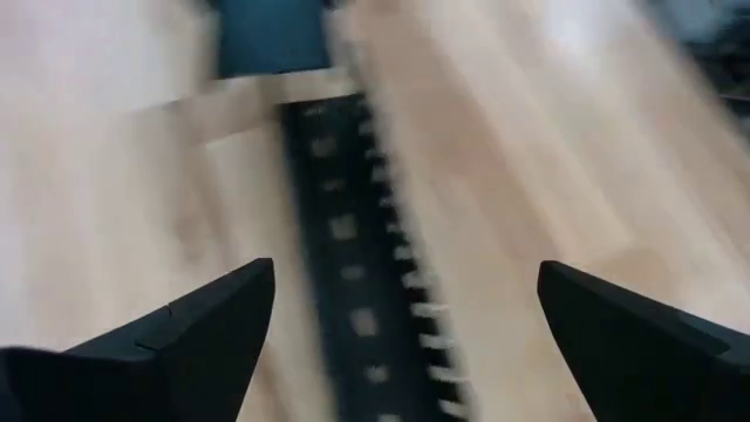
The sideways correction needed to align the end effector with the slotted black channel at pixel (383, 341) is 7mm to the left.
In my own camera frame, to point at the slotted black channel at pixel (383, 341) I have to go down.
Along the gripper's pointing direction, the slotted black channel at pixel (383, 341) lies ahead of the fingertips by 55mm.
